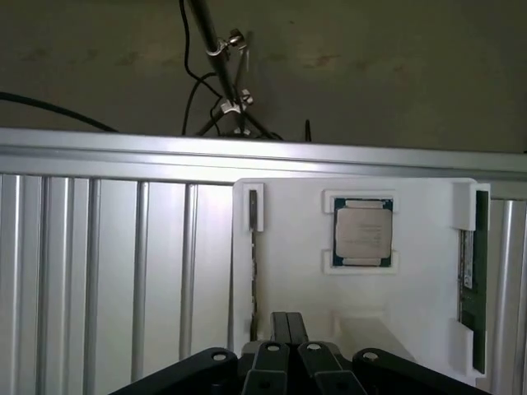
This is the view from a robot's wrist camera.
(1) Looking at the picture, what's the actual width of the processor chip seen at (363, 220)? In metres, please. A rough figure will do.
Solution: 0.04 metres
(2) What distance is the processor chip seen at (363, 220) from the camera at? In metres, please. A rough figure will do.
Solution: 0.24 metres
